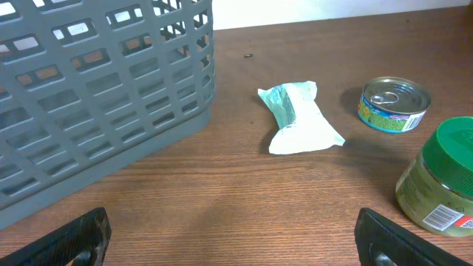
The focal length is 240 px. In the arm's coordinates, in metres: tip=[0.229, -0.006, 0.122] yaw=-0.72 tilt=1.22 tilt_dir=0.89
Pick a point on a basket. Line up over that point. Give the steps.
Basket: at (145, 87)
Where the gripper would land: below the picture
Error right in the picture ≈ -0.096 m
Error up in the picture ≈ 0.162 m
Picture right, in the arm's axes = (cos(yaw), sin(yaw)) = (cos(-0.72), sin(-0.72)) = (0.752, -0.659)
Picture up, in the arm's axes = (-sin(yaw), cos(yaw)) = (0.659, 0.752)
Move = error right * picture right + error up * picture up = -0.096 * (0.752, -0.659) + 0.162 * (0.659, 0.752) = (0.035, 0.185) m
New position = tip + move = (0.229, -0.006) + (0.035, 0.185) = (0.264, 0.179) m
Distance to move = sqrt(0.035^2 + 0.185^2) = 0.188 m
Lined up to begin with (within 0.02 m)? 0.188 >= 0.02, so no
